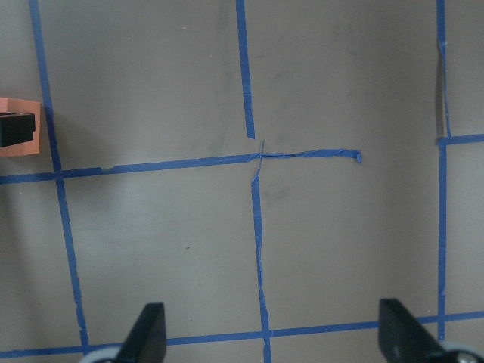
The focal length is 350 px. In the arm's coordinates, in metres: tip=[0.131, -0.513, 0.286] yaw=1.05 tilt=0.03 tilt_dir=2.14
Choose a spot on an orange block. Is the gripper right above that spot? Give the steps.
Orange block: at (9, 105)
Spot straight below the gripper: (252, 210)
Gap right in the picture ≈ -0.254 m
Gap up in the picture ≈ 0.129 m
Picture right, in the arm's axes = (cos(yaw), sin(yaw)) = (cos(1.05), sin(1.05)) = (0.498, 0.867)
Picture up, in the arm's axes = (-sin(yaw), cos(yaw)) = (-0.867, 0.498)
Move = gap right × picture right + gap up × picture up = -0.254 × (0.498, 0.867) + 0.129 × (-0.867, 0.498) = (-0.238, -0.156) m
Goal = tip + move = (0.131, -0.513) + (-0.238, -0.156) = (-0.107, -0.669) m
Distance to move = √((-0.238)² + (-0.156)²) = 0.285 m
Lined up (within 0.02 m)? 0.285 ≥ 0.02, so no
